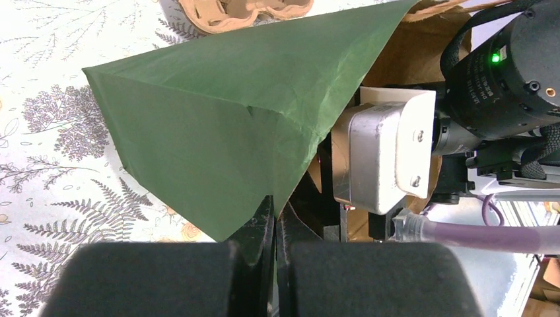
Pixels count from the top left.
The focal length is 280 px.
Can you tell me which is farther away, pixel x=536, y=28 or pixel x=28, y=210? Pixel x=28, y=210.
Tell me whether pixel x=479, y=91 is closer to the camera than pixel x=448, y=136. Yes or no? Yes.
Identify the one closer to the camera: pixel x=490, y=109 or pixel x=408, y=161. Pixel x=408, y=161.
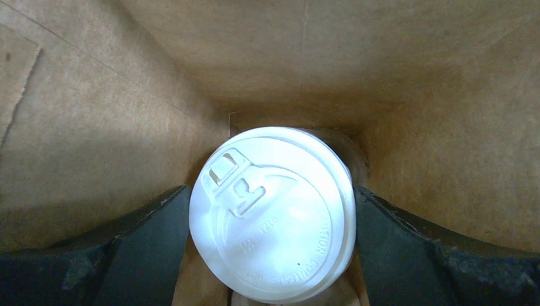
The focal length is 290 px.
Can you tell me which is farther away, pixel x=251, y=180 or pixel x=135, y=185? Pixel x=251, y=180.
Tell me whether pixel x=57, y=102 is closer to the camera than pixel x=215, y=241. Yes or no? Yes.
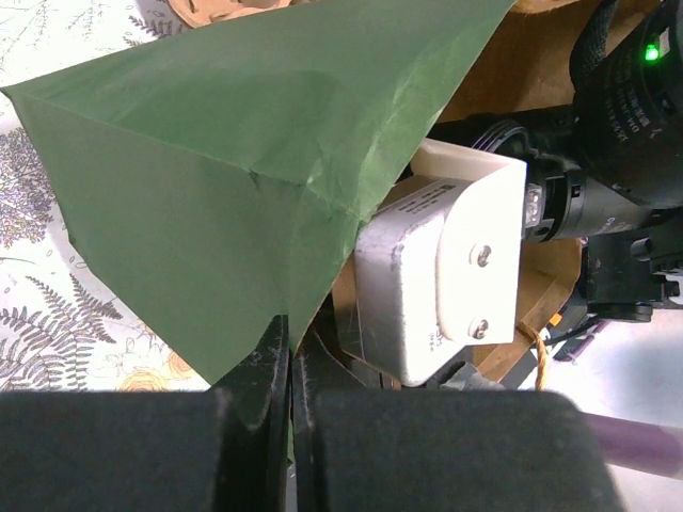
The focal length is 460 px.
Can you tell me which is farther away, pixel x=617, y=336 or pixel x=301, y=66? Pixel x=617, y=336.
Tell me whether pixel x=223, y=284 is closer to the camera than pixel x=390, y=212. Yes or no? No.
